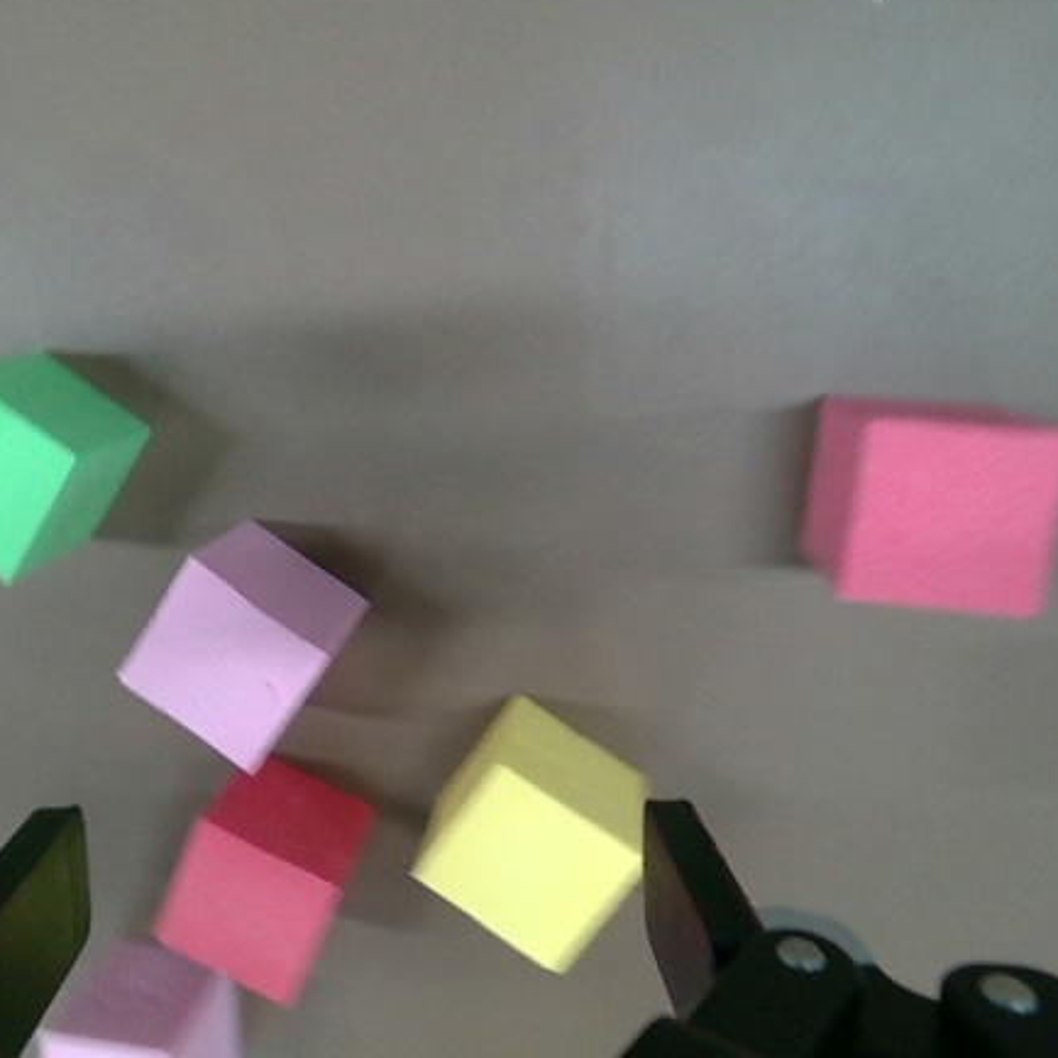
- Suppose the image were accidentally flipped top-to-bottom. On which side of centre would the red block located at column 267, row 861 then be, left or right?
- Left
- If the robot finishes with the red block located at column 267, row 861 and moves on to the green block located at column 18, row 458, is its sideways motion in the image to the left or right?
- Left
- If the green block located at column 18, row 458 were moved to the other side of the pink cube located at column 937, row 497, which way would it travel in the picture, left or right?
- Right
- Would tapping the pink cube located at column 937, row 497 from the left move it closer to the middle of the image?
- No
